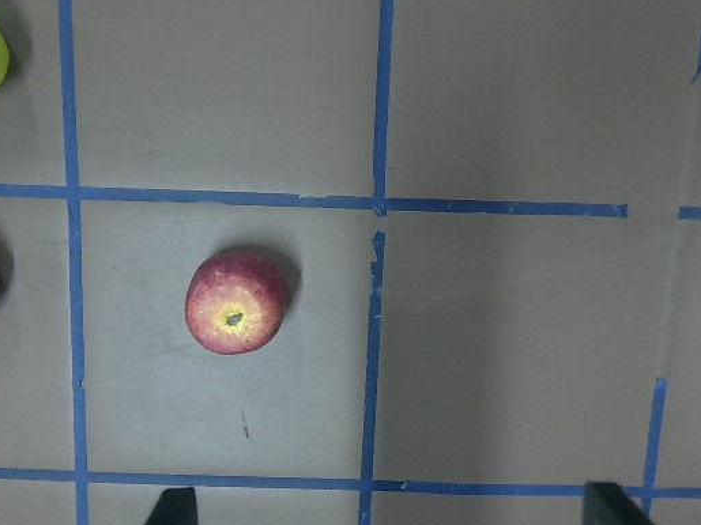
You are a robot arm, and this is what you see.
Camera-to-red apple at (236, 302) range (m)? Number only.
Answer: 0.443
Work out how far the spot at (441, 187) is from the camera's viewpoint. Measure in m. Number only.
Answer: 0.496
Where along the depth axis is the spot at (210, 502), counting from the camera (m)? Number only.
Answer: 0.534
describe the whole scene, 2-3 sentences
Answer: A flat grey-beige surface is marked into a grid with blue tape, with gaps in some of the lines. A red apple with its stem end showing sits in one of the grid cells, and a bit of something green is cut off at the upper left edge. Two dark gripper tips show at the bottom of the frame.
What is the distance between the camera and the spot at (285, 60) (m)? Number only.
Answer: 0.479
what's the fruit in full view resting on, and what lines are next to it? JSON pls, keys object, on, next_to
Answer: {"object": "red apple", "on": "grey-beige surface", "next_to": "blue tape lines"}
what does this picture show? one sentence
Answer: A red apple on a grey-beige surface divided into a grid by blue tape, with dark gripper tips at the bottom edge.
